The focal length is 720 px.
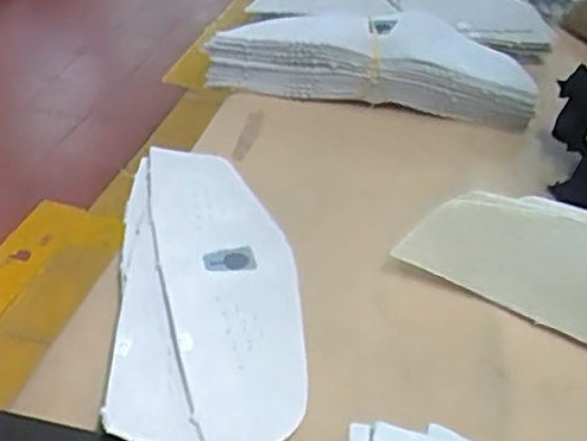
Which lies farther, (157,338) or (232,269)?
(232,269)

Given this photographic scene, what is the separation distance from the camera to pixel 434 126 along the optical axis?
46.1cm

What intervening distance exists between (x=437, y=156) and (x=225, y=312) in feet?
0.677

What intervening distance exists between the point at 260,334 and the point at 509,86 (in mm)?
249

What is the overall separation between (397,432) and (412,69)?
10.78 inches

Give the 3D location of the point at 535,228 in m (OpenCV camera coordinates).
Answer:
(0.102, 0.004, 0.310)

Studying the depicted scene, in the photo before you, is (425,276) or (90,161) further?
(90,161)

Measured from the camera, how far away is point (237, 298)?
301 mm

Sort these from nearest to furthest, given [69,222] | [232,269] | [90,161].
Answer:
[232,269] → [69,222] → [90,161]

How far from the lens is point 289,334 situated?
286 millimetres

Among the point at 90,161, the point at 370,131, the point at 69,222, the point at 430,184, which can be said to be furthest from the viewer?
the point at 90,161

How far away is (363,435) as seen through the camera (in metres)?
0.223

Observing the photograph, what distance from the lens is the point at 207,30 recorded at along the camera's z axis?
94.18 inches

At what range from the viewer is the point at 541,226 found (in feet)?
1.014

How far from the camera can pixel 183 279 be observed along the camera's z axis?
310 millimetres

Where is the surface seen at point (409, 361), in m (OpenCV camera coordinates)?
(0.049, 0.060, 0.309)

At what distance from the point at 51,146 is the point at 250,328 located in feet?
5.830

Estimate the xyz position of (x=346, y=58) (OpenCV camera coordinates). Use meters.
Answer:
(0.032, -0.099, 0.449)

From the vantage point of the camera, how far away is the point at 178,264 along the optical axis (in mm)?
317

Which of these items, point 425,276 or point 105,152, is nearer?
point 425,276

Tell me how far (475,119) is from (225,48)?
0.167m

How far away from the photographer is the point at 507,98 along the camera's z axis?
44.5 cm

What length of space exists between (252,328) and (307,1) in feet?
1.005
